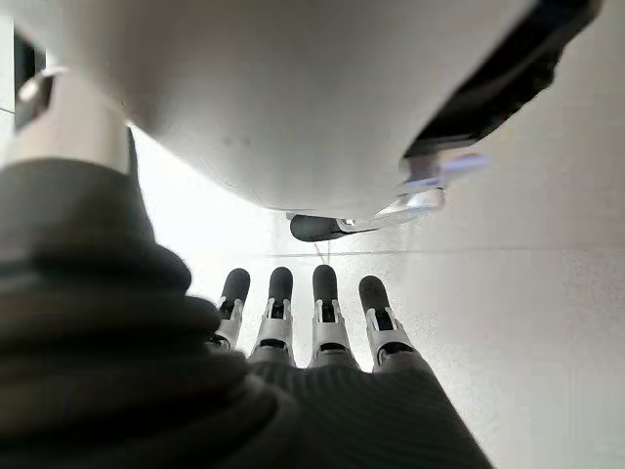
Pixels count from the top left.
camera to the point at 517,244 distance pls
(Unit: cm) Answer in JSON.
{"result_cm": 31.3}
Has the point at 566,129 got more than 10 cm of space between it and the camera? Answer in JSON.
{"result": true}
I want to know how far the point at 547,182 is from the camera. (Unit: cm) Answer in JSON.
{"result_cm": 30.2}
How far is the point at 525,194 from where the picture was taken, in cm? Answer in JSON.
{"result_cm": 30.7}
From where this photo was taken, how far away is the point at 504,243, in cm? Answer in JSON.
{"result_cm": 31.5}
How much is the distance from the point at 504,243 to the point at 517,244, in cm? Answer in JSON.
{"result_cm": 1.2}
